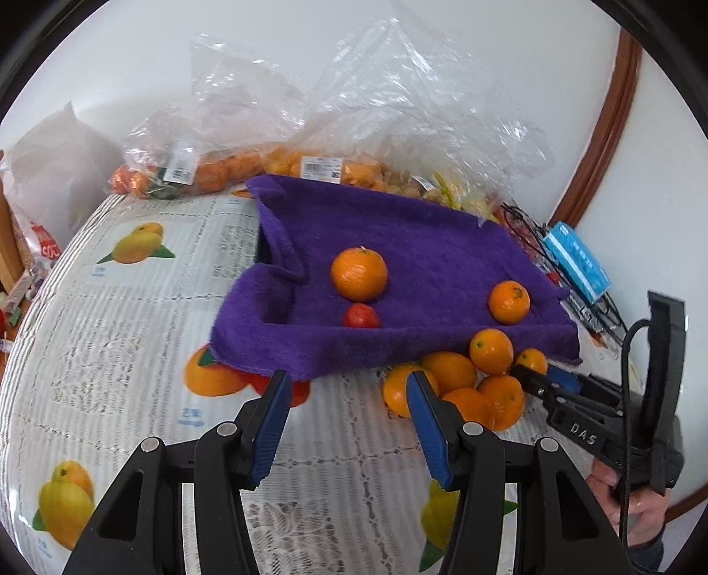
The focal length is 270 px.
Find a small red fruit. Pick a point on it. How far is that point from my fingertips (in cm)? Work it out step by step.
Where the fingertips would meet: at (349, 377), depth ≈ 13.1 cm
Small red fruit: at (362, 316), depth ≈ 18.0 cm
Forward = object depth - fingertip depth = 18.0 - 13.1 = 4.9 cm
Right of the fingertips ≈ 0.9 cm
Down from the fingertips ≈ -2.9 cm
Distance = √(forward² + right² + down²) = √(4.9² + 0.9² + (-2.9)²) = 5.8 cm
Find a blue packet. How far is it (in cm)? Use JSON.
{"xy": [575, 261], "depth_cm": 35.7}
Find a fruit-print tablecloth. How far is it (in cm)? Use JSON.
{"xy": [133, 319], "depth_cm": 15.5}
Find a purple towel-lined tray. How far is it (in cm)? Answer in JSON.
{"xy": [412, 248], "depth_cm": 29.6}
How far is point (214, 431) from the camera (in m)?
0.072
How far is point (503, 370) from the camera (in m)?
0.167
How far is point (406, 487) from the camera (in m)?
0.132
